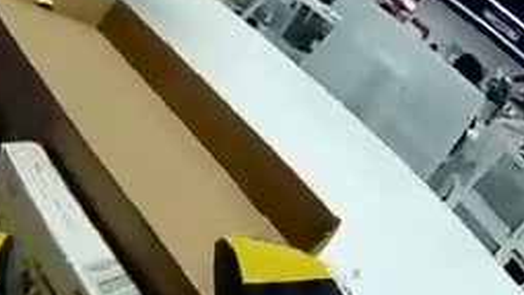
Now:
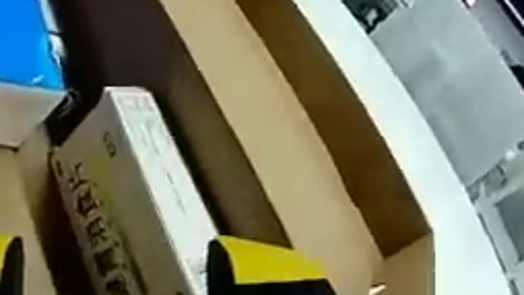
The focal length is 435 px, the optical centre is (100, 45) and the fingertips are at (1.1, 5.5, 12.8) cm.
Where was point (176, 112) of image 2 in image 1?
[62, 156]
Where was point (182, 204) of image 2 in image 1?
[71, 224]
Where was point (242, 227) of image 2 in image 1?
[124, 236]
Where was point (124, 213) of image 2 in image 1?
[31, 239]
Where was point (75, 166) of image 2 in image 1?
out of view
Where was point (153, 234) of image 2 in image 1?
[52, 252]
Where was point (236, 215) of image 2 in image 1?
[118, 228]
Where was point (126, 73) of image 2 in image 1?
[22, 132]
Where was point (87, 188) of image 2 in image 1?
[5, 226]
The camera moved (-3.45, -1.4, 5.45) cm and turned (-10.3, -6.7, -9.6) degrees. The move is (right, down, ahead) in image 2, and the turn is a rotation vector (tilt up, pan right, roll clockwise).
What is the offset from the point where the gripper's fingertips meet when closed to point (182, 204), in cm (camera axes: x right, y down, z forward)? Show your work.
In image 1: (71, 224)
Lens distortion: too large to triangulate
Depth by eye ≈ 16.2 cm
Right of the camera ≈ 3.3 cm
Down from the camera ≈ 6.3 cm
From the fingertips = (right, down, depth) - fingertips = (3.3, 6.3, 16.2) - (1.1, 5.5, 12.8) = (2.2, 0.8, 3.4) cm
Between the fingers? no
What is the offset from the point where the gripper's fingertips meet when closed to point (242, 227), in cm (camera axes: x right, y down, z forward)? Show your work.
In image 1: (124, 236)
Lens distortion: too large to triangulate
Depth by eye ≈ 15.7 cm
Right of the camera ≈ 5.7 cm
Down from the camera ≈ 7.3 cm
From the fingertips = (right, down, depth) - fingertips = (5.7, 7.3, 15.7) - (1.1, 5.5, 12.8) = (4.6, 1.8, 2.9) cm
Between the fingers? no
